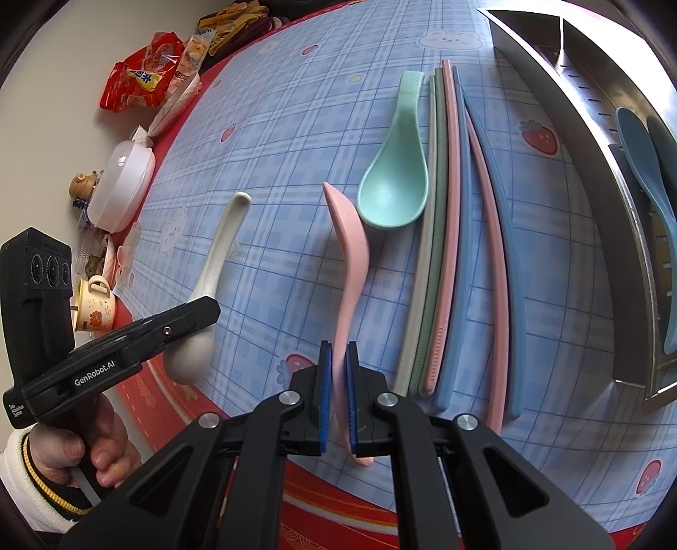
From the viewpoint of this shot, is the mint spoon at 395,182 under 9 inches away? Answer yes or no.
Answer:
Yes.
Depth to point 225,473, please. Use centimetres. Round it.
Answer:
About 6 centimetres.
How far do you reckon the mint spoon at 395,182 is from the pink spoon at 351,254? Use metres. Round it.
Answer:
About 0.05 metres.
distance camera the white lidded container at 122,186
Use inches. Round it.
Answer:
About 13 inches.
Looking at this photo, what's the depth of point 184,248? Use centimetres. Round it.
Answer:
About 24 centimetres.
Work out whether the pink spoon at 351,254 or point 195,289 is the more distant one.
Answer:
Point 195,289.
